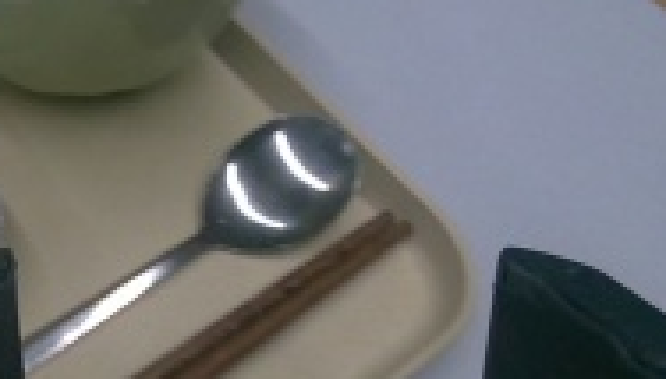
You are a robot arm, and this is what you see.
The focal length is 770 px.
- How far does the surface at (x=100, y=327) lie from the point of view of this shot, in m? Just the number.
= 0.183
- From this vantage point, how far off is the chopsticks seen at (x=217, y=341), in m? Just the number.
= 0.186
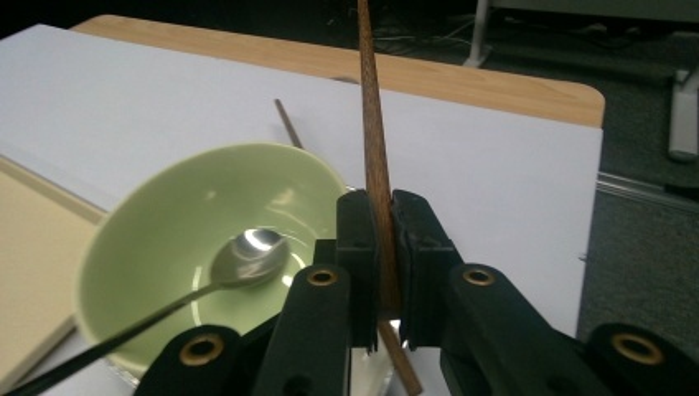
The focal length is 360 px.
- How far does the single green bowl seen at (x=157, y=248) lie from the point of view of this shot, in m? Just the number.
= 0.190
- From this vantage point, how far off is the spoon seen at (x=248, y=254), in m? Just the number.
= 0.204
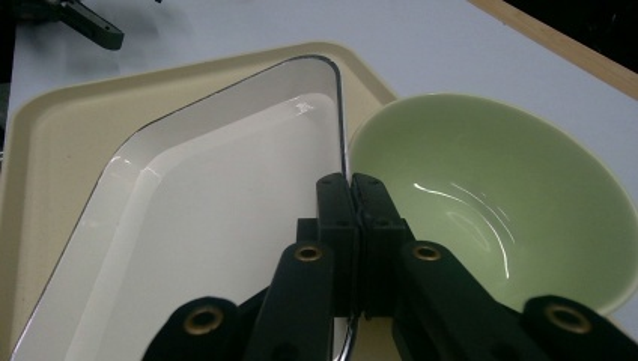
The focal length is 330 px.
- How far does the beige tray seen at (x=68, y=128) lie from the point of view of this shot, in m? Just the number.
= 0.237
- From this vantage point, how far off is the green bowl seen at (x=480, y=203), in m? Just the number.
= 0.206
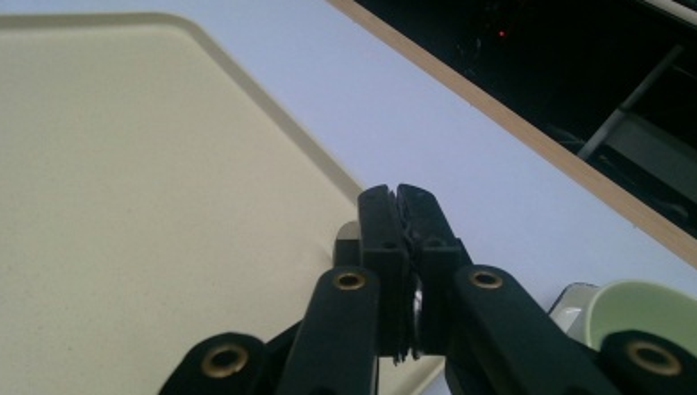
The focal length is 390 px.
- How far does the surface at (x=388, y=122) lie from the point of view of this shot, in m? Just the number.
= 0.359
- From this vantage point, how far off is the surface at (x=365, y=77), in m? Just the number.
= 0.406
